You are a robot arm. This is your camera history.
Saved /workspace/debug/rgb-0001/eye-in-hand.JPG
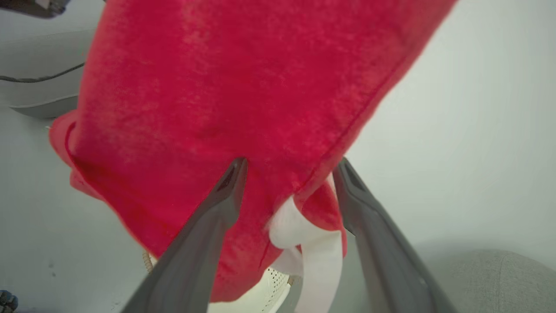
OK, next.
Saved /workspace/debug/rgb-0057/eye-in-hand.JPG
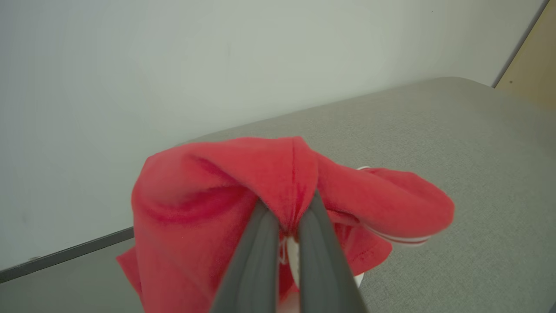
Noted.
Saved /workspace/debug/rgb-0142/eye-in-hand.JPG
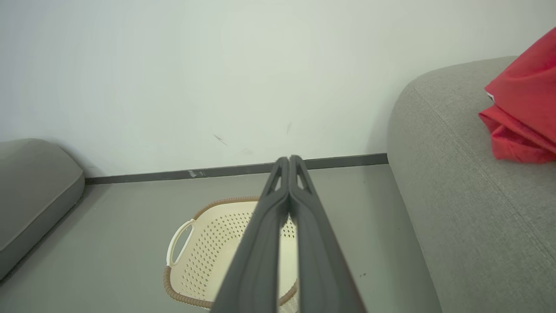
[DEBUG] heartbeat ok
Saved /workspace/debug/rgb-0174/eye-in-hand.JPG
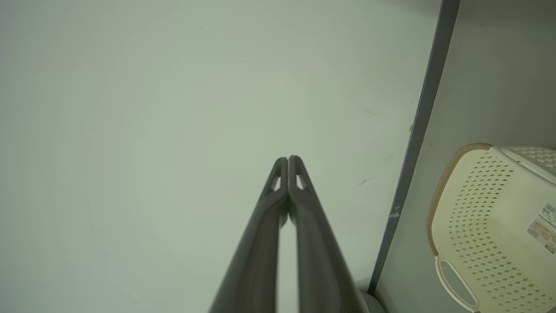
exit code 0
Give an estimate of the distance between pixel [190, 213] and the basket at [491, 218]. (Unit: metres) about 0.787 metres
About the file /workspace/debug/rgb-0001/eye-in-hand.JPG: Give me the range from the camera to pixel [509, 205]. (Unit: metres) about 0.349 metres
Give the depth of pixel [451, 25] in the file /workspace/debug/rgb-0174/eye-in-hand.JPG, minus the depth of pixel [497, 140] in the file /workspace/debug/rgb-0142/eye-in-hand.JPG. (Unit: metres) 0.266 metres
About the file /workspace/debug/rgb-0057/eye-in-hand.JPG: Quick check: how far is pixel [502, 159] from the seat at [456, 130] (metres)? about 0.091 metres
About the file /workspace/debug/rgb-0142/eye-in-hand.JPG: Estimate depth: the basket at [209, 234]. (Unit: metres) about 0.563 metres
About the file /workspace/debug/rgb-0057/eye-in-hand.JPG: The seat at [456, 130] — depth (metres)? about 0.429 metres
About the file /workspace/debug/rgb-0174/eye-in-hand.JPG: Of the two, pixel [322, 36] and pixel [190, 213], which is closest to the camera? pixel [322, 36]
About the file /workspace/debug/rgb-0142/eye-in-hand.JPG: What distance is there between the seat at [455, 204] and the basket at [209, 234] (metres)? about 0.526 metres
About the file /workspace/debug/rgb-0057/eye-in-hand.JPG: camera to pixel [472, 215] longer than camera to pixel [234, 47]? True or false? false
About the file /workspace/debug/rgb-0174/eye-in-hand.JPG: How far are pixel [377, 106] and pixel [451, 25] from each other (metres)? about 0.239 metres
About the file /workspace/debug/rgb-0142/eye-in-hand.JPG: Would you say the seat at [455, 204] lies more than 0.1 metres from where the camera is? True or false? true
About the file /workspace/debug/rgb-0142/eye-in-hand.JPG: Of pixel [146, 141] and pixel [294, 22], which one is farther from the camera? pixel [146, 141]
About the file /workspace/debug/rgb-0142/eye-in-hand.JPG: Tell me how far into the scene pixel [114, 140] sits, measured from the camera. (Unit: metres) about 0.848 metres
